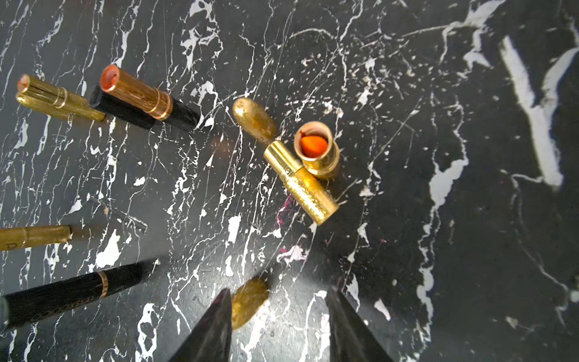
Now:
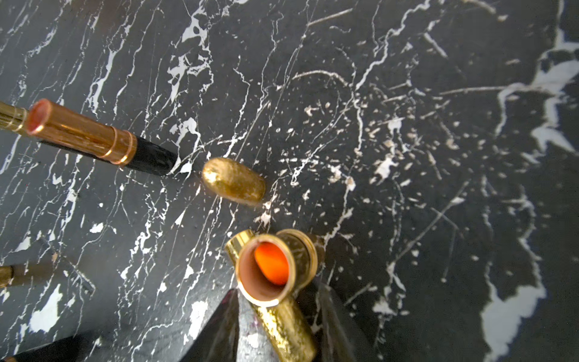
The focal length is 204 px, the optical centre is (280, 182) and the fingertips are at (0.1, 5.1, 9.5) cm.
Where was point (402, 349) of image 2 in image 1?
[379, 215]
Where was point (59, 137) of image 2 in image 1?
[124, 97]
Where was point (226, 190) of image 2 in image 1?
[250, 123]
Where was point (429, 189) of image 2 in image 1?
[395, 107]
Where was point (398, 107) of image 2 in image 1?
[372, 51]
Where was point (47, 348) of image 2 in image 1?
[120, 269]
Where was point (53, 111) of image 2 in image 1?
[120, 74]
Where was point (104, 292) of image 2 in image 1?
[155, 226]
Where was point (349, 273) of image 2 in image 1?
[342, 175]
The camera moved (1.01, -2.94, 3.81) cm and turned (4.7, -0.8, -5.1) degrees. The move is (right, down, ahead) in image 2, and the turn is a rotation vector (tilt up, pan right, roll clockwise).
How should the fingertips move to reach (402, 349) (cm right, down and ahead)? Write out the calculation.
In image 1: (379, 215)
Lens distortion: small
With the camera's turn undone = (379, 215) rotated by (-4.7, 0.8, 5.1) degrees = (380, 242)
Disparity in y = 242 - 349 = -107 px
Pixels from centre = 242 - 182 = 60 px
Depth = (focal length × move down - pixels from centre × move ahead) / disparity = (204 × (-2.94) - 60 × 3.81) / (-107) = (-599.76 - 228.6) / (-107) = -828.36 / (-107) = 7.7 cm
Right of the camera ≈ 4.7 cm
Down from the camera ≈ 5.9 cm
From the fingertips = (right, down, depth) - fingertips = (4.7, 5.9, 7.7) - (0.1, 5.1, 9.5) = (4.6, 0.8, -1.8) cm
Between the fingers? maybe
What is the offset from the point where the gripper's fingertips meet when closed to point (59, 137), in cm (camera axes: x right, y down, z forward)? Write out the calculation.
In image 1: (124, 97)
Lens distortion: small
With the camera's turn undone = (124, 97) rotated by (-4.7, 0.8, 5.1) degrees = (140, 104)
Disparity in x = 140 - 59 = 81 px
Pixels from centre = 140 - 280 = -140 px
Depth = (focal length × move right - pixels from centre × move ahead) / disparity = (204 × 1.01 - (-140) × 3.81) / 81 = (206.04 - (-533.4)) / 81 = 739.44 / 81 = 9.1 cm
Right of the camera = (x - centre x) × depth / focal length = (59 - 280) × 9.1 / 204 = -9.9 cm
Down from the camera = (y - centre y) × depth / focal length = (137 - 182) × 9.1 / 204 = -2.0 cm
From the fingertips = (right, down, depth) - fingertips = (-9.9, -2.0, 9.1) - (0.1, 5.1, 9.5) = (-10.0, -7.1, -0.4) cm
Between the fingers? no
